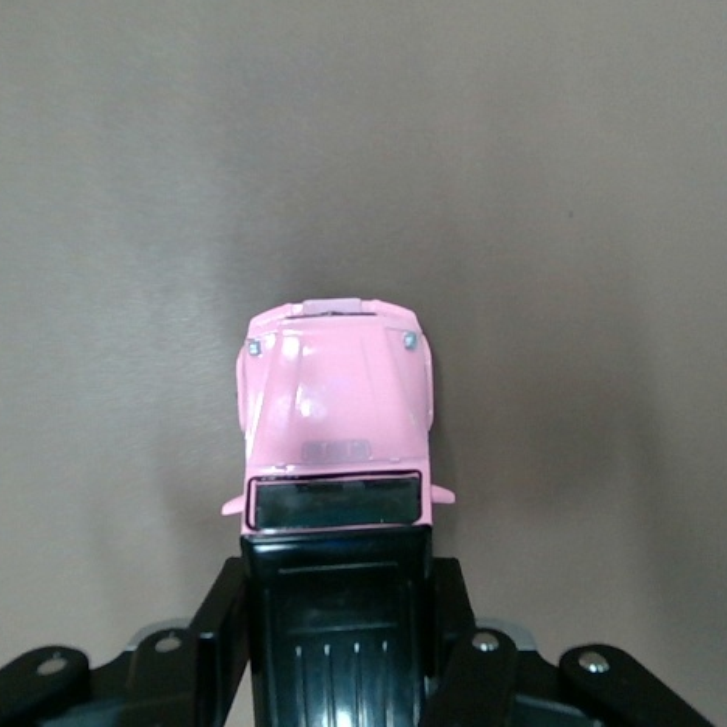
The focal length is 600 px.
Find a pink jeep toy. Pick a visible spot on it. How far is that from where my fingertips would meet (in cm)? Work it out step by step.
Where the fingertips would meet: at (341, 588), depth: about 16.4 cm
Pink jeep toy: at (334, 373), depth: about 14.9 cm
Ahead = object depth - fingertip depth = 14.9 - 16.4 = -1.5 cm
Right of the fingertips: about -0.1 cm
Down from the fingertips: about -5.9 cm
Distance = sqrt(ahead^2 + right^2 + down^2) = sqrt((-1.5)^2 + (-0.1)^2 + (-5.9)^2) = 6.1 cm
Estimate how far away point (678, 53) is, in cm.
19.1
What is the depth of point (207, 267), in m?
0.18
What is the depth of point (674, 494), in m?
0.20
